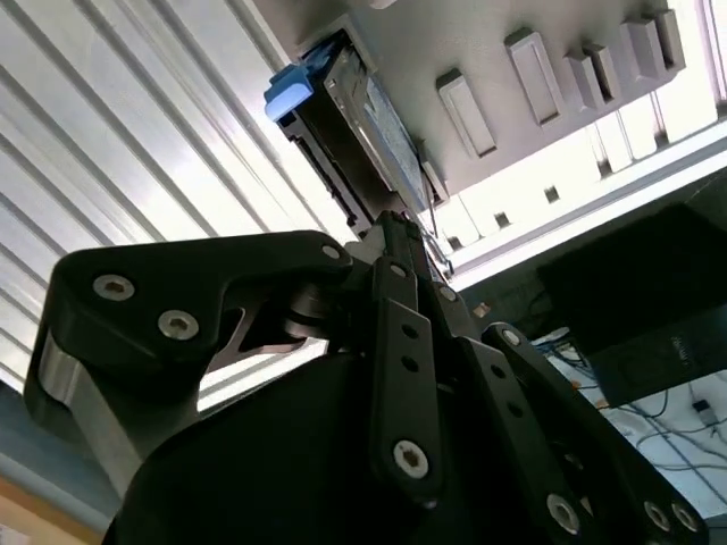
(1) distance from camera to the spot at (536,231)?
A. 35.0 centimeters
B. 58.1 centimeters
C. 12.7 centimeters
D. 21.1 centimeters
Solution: A
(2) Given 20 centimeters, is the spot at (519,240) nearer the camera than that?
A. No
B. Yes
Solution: A
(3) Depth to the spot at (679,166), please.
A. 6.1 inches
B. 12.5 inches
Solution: B
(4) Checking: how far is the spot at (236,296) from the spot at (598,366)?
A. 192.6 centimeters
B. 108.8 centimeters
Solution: B
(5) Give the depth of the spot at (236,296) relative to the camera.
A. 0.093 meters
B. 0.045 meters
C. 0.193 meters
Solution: A
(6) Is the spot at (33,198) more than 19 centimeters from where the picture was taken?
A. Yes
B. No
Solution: A
